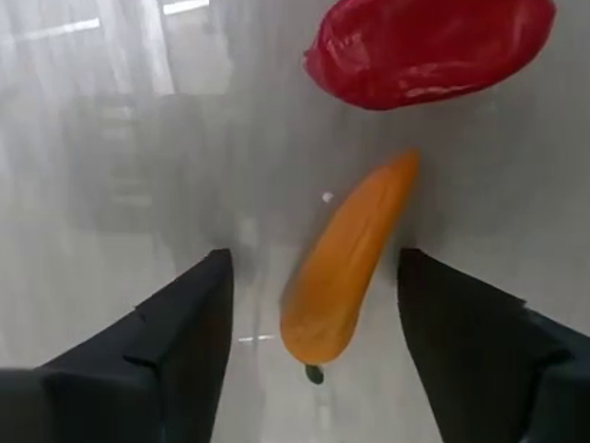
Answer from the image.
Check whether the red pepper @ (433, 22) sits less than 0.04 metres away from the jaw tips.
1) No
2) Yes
1) No
